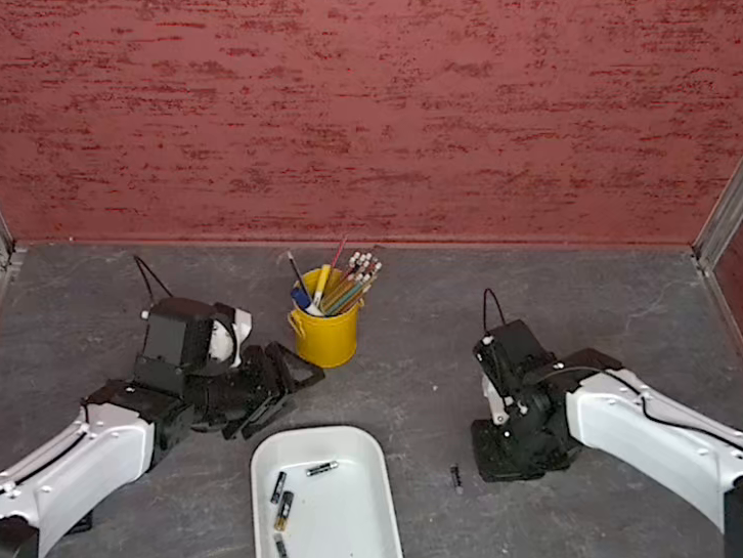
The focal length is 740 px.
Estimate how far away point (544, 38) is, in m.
0.981
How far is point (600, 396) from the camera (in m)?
0.626
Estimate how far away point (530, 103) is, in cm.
106.0
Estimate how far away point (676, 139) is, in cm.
111.0
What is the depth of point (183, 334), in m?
0.701
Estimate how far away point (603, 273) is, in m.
1.202
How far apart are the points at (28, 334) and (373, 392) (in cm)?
52.9
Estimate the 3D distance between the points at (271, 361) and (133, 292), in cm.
45.9
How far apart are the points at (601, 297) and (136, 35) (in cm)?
79.3
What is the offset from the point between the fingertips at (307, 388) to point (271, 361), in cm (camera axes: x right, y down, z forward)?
-3.7, -3.6, -7.8
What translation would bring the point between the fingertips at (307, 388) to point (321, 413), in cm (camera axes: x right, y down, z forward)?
1.7, 5.1, 16.6
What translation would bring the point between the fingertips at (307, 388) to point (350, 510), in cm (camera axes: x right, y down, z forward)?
5.3, 15.9, 5.8
